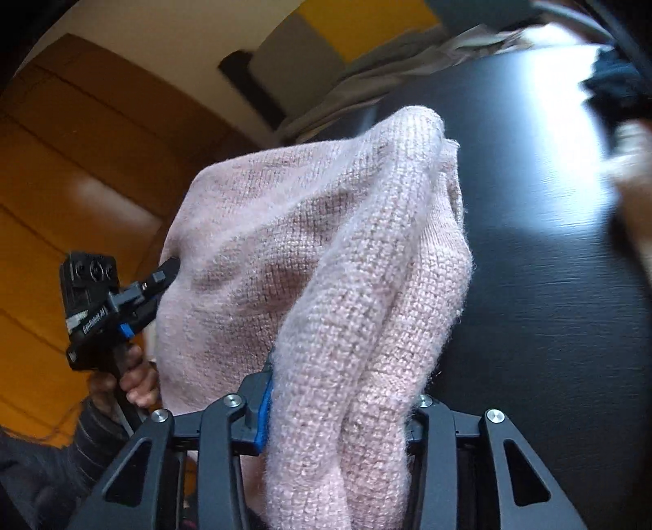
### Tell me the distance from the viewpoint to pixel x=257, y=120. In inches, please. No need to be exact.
Pixel x=257, y=120 sits about 48 in away.

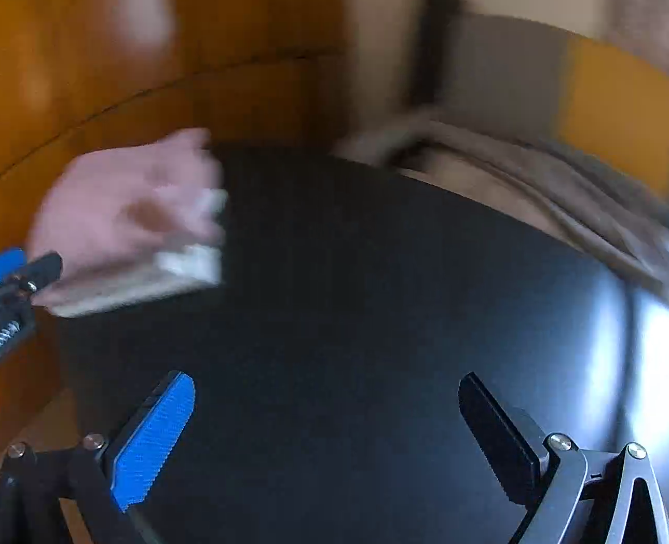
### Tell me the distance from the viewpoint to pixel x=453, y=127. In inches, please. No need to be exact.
Pixel x=453, y=127 sits about 33 in away.

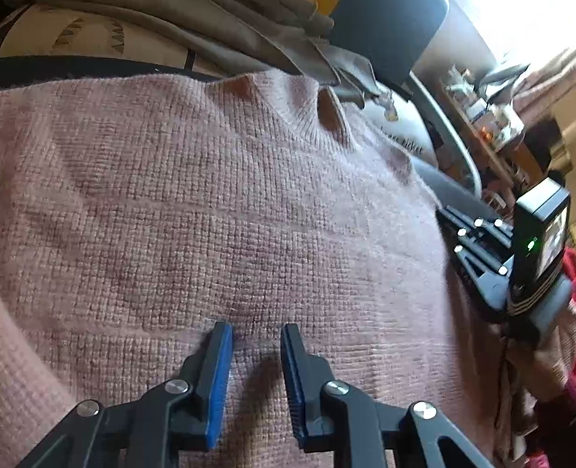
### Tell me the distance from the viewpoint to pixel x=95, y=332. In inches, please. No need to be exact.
Pixel x=95, y=332 sits about 3 in away.

